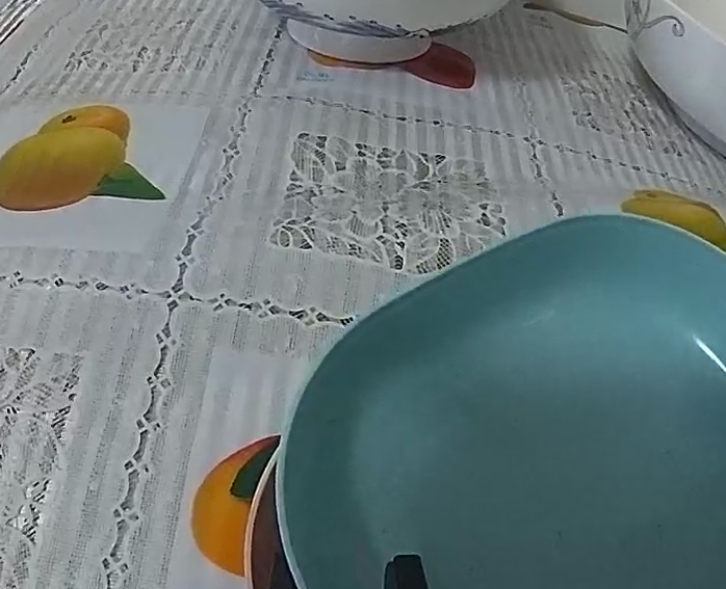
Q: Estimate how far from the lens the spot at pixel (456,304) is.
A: 15.4 centimetres
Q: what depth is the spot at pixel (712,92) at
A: 26.2 centimetres
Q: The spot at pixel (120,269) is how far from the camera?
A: 19.6 centimetres
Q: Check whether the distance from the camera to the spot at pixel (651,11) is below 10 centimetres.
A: No
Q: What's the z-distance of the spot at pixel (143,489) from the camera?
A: 15.0 centimetres
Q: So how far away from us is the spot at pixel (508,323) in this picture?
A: 16.0 centimetres
